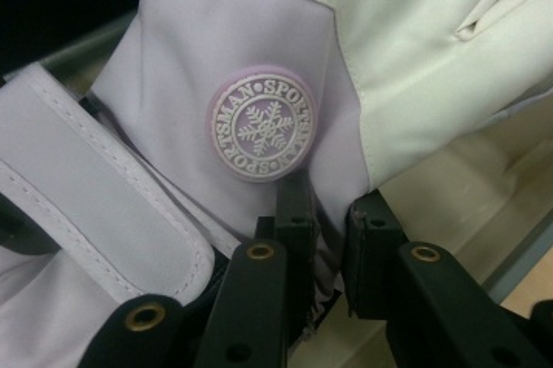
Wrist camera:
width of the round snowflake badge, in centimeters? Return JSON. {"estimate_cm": 2.6}
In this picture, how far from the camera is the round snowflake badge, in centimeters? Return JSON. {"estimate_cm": 8.0}
